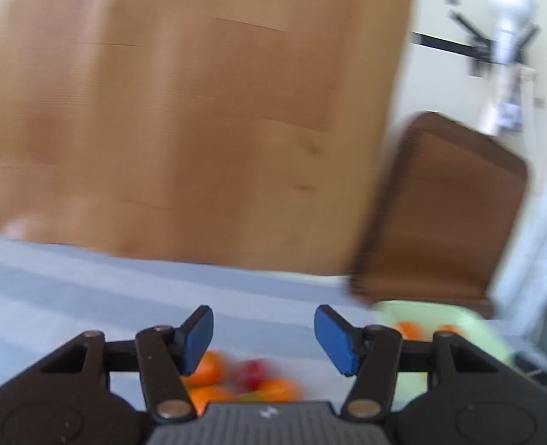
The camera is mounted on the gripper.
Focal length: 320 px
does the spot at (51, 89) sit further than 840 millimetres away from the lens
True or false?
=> false
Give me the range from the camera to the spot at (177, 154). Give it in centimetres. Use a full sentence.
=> The spot at (177, 154) is at a depth of 40.9 centimetres.
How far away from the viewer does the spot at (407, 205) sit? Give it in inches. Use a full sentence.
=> The spot at (407, 205) sits 18.5 inches from the camera.
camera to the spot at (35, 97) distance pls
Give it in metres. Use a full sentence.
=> The camera sees the spot at (35, 97) at a depth of 0.339 metres.
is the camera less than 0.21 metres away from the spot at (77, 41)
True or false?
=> false
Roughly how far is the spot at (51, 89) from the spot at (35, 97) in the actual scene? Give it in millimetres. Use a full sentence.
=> The real-world distance between the spot at (51, 89) and the spot at (35, 97) is approximately 32 millimetres.
